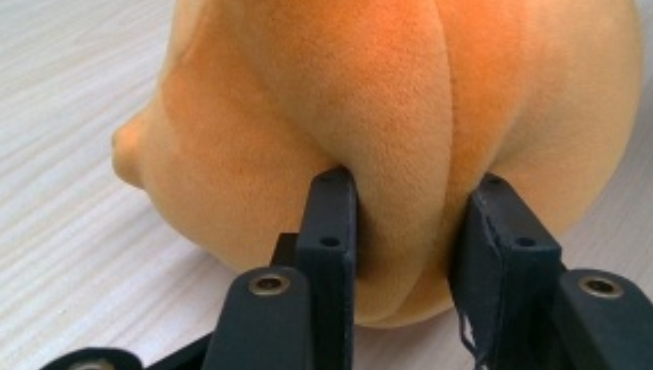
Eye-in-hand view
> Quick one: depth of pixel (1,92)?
9.6 inches
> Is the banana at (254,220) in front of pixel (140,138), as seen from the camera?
I can't find the banana in this picture.
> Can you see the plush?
Yes
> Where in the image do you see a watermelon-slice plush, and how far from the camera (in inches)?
I can't see the watermelon-slice plush here.
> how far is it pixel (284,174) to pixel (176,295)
3.3 inches
